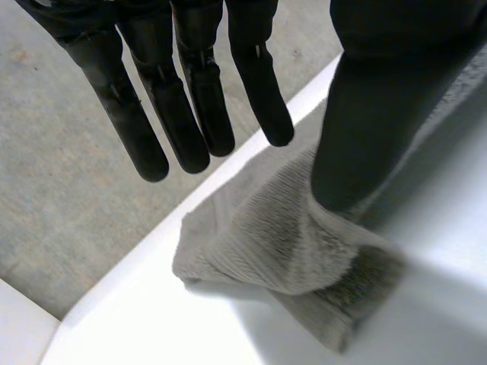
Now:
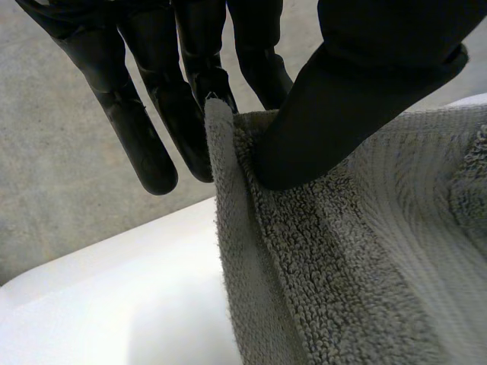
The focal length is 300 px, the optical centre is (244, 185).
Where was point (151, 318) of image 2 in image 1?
[166, 293]
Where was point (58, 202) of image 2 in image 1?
[76, 236]
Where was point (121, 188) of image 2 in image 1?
[122, 203]
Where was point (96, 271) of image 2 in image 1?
[124, 279]
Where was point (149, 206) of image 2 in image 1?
[154, 209]
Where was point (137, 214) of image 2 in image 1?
[146, 220]
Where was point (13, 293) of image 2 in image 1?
[70, 322]
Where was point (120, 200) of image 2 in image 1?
[127, 214]
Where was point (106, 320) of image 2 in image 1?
[136, 309]
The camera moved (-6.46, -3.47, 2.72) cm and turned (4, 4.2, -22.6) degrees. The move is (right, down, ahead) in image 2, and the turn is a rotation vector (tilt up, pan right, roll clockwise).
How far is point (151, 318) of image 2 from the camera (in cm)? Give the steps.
In image 1: (166, 293)
Lens distortion: small
Without the rotation = (166, 293) rotated by (-4, -4.2, 22.6) degrees = (98, 275)
Shift in x = 98 − 151 = -53 px
Pixels from centre = 98 − 244 = -146 px
Depth = (focal length × move right − pixels from centre × move ahead) / shift = (300 × (-6.46) − (-146) × 2.72) / (-53) = (-1938 − (-397.12)) / (-53) = -1540.88 / (-53) = 29.1 cm
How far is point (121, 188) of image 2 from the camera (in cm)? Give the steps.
In image 1: (122, 203)
Lens distortion: small
Without the rotation = (122, 203) rotated by (-4, -4.2, 22.6) degrees = (94, 170)
Shift in x = 94 − 121 = -27 px
Pixels from centre = 94 − 244 = -150 px
Depth = (focal length × move right − pixels from centre × move ahead) / shift = (300 × (-6.46) − (-150) × 2.72) / (-27) = (-1938 − (-408)) / (-27) = -1530 / (-27) = 56.7 cm
